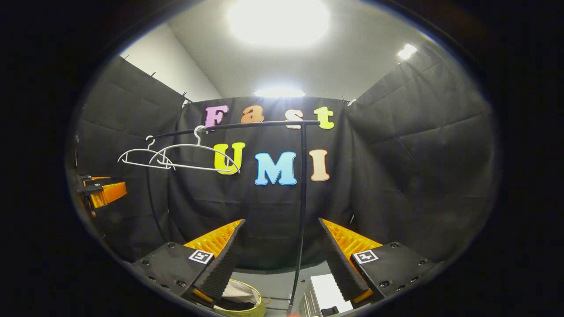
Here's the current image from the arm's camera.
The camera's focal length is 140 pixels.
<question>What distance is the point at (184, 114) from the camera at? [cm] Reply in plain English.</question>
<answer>From where the picture was taken, the point at (184, 114) is about 119.5 centimetres away.</answer>
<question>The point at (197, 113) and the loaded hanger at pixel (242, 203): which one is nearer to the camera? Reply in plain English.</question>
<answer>I can't tell, because I don't see any loaded hanger.</answer>
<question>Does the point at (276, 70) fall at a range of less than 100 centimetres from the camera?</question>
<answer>no</answer>
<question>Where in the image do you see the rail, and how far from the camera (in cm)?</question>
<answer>(246, 125), 47.2 centimetres</answer>
